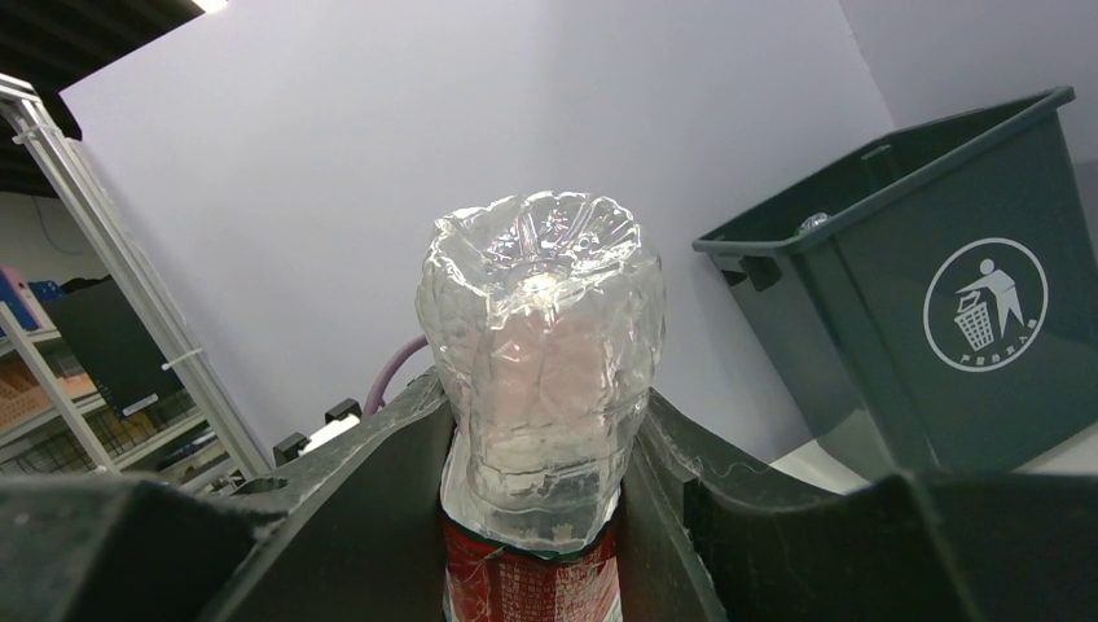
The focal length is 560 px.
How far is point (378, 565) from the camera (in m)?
0.079
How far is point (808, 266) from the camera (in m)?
0.519
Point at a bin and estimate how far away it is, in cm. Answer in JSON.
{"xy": [921, 301], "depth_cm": 52.8}
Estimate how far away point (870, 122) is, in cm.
79.9
